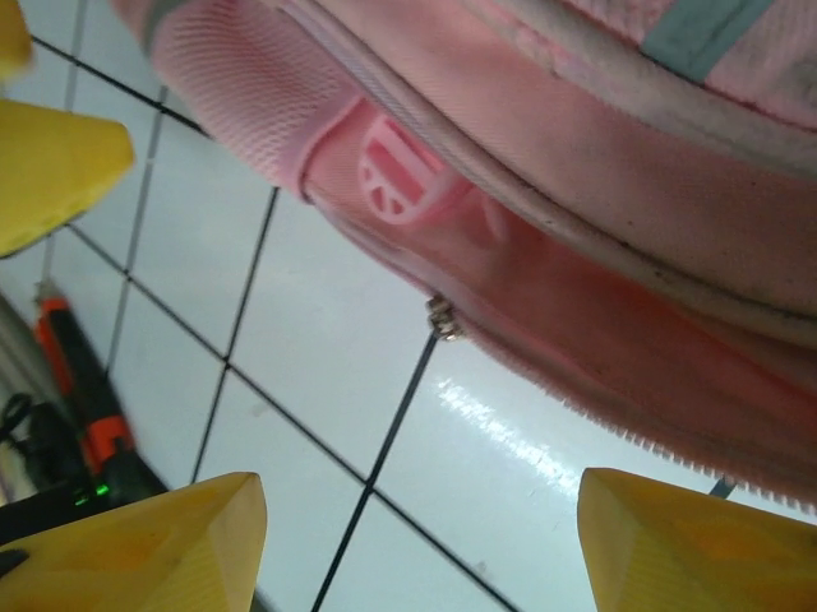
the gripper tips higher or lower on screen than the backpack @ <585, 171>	lower
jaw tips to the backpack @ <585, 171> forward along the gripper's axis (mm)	30
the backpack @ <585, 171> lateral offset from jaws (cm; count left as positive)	-3.2
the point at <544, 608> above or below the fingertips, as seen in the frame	below
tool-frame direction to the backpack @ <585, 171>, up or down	up
